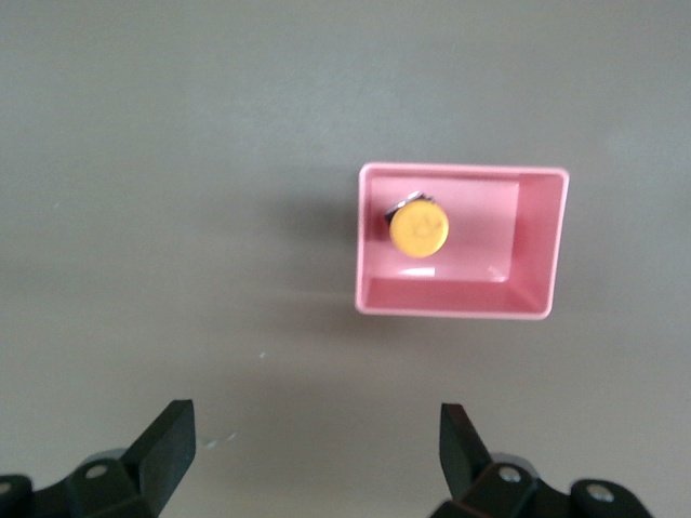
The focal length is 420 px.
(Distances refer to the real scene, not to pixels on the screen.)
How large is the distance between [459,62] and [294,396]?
1.090 feet

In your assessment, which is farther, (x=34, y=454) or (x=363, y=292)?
(x=34, y=454)

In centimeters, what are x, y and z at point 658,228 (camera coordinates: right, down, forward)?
(27.2, -2.6, 35.9)

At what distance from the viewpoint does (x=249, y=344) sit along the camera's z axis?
396 millimetres

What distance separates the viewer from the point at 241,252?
1.238 ft

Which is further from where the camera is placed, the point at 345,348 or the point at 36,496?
the point at 345,348

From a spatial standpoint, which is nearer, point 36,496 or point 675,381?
point 36,496

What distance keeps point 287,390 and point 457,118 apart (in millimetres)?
293

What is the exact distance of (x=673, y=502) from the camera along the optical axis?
0.414 m

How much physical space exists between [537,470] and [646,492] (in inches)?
4.38

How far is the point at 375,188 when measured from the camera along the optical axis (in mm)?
359

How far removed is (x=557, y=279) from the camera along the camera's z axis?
0.372 m

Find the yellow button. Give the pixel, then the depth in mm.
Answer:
[416,229], 285 mm

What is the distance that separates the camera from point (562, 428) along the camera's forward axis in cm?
40.2

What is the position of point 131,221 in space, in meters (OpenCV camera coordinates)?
(-0.192, -0.034, 0.375)

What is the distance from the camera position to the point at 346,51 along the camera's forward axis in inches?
13.33

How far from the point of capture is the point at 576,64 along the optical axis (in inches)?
13.15

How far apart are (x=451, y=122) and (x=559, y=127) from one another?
0.295 feet
